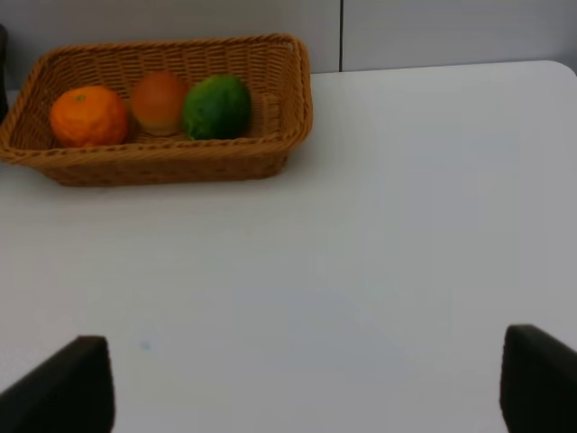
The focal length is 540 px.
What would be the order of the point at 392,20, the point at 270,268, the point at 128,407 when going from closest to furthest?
the point at 128,407, the point at 270,268, the point at 392,20

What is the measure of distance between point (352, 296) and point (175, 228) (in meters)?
0.18

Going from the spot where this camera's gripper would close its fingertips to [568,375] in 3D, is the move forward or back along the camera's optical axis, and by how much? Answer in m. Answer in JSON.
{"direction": "back", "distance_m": 0.027}

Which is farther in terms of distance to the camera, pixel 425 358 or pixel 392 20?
pixel 392 20

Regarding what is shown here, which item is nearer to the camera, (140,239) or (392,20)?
(140,239)

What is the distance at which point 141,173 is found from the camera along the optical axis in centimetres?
53.2

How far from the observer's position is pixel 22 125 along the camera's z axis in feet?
1.75

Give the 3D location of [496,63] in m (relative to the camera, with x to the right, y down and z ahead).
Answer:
(0.250, -0.187, 0.654)

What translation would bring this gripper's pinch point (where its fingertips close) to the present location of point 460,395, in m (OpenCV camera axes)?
(0.117, 0.092, 0.263)

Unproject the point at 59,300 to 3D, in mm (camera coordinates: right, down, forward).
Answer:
(-193, 69, 466)

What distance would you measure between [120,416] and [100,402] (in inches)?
12.12

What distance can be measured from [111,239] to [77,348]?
16.54 inches

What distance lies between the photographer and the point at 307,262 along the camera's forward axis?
0.47 metres

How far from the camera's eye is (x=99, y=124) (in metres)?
0.54

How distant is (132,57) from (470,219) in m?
0.40

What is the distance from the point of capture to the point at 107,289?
0.47 m

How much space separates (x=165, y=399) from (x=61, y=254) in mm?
185

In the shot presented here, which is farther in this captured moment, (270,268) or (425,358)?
(270,268)

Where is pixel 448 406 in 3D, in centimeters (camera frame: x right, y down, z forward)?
(11.2, 12.9, 37.9)

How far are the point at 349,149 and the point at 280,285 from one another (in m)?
0.19

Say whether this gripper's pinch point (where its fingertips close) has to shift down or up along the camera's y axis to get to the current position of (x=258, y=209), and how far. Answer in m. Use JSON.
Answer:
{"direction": "up", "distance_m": 0.041}

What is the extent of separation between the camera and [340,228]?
19.55 inches

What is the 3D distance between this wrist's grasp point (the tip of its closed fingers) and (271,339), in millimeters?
311

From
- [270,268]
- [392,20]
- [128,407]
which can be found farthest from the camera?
[392,20]

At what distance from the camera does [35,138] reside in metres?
0.55

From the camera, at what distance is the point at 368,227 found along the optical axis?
0.49 meters

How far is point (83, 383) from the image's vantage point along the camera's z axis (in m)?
0.10
